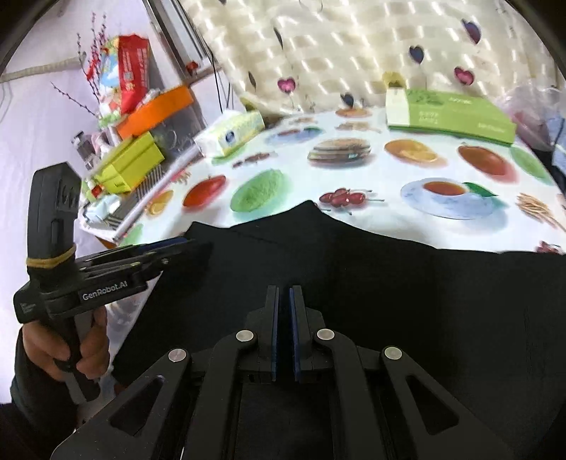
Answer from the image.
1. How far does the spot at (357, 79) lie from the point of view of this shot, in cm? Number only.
37.1
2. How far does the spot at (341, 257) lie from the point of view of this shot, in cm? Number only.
15.5
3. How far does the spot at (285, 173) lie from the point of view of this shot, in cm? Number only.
29.2
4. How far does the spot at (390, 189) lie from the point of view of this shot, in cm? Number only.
20.5
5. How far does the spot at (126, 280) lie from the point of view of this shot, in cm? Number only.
11.3
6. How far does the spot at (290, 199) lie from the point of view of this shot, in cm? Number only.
24.7
